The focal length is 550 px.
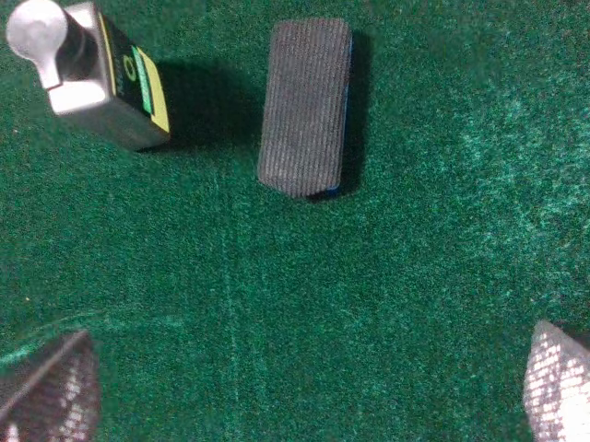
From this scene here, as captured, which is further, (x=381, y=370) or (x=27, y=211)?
(x=27, y=211)

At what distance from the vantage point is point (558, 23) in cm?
37.8

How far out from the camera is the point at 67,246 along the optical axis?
0.411 metres

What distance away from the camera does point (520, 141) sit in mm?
375

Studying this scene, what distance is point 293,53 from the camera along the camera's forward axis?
37.2cm

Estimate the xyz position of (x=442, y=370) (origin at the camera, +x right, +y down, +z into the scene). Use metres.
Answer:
(0.099, 0.097, 0.370)

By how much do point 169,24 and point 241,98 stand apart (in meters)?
0.080

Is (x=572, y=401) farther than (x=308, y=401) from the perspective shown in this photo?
No

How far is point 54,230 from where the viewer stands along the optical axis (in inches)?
16.28

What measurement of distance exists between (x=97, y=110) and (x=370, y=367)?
9.34 inches

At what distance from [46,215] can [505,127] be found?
0.333 metres

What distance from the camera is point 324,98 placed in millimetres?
364

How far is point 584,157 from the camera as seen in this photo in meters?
0.369

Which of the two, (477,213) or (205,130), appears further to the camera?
(205,130)

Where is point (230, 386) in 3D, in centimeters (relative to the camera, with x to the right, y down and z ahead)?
(-4.4, 11.3, 38.8)

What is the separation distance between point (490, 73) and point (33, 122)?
1.093 feet

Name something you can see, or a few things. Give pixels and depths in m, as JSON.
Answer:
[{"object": "eraser", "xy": [304, 108], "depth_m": 0.366}, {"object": "pump bottle", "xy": [93, 75], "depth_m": 0.307}]

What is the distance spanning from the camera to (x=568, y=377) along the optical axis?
0.321 ft
